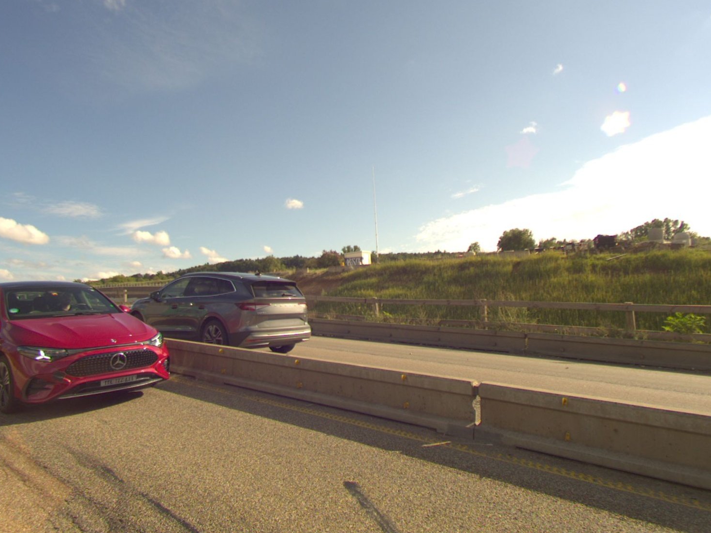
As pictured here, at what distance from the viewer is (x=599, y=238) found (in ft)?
158

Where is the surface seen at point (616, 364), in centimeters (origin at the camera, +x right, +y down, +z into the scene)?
(519, 190, 989)

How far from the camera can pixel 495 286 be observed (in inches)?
1863

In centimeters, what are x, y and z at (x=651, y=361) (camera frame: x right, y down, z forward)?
(580, 181, 978)

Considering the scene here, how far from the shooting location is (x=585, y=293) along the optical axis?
4057 cm

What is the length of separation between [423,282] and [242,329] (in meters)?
46.9

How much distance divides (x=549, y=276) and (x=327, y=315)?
138ft

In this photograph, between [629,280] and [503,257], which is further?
[503,257]

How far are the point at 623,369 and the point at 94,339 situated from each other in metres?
8.84

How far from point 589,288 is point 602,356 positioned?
1340 inches

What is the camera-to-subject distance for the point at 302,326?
7194mm

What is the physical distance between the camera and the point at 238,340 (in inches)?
318

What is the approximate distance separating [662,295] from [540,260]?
12584 mm

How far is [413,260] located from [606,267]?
2306cm

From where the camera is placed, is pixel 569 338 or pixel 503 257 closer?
pixel 569 338

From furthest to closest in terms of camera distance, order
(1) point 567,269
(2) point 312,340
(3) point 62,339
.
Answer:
(1) point 567,269
(2) point 312,340
(3) point 62,339

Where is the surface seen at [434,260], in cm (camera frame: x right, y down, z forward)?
(973, -74, 6069)

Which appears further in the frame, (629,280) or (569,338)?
(629,280)

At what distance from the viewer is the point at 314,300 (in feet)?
24.1

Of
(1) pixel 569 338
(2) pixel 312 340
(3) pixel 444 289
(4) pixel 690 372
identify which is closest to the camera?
(2) pixel 312 340

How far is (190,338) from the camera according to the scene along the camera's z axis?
865 centimetres

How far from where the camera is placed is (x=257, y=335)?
305 inches

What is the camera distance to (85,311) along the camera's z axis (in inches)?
277
